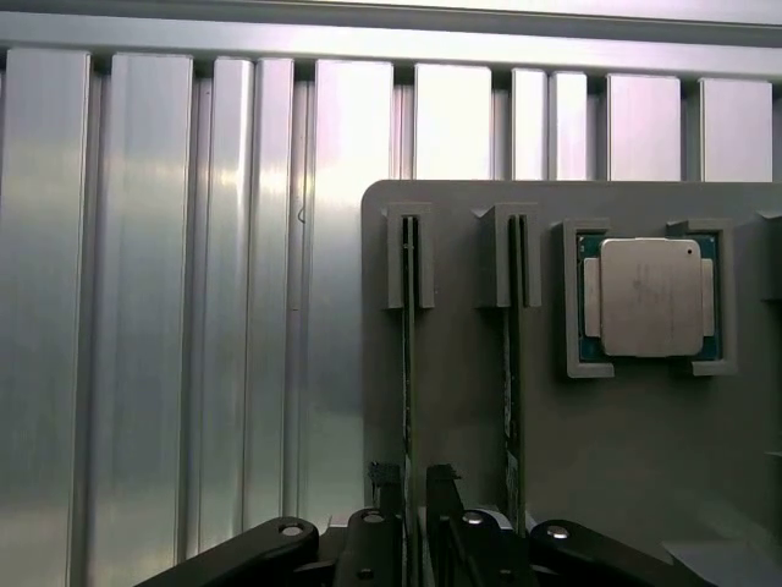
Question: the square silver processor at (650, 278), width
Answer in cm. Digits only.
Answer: 3.9

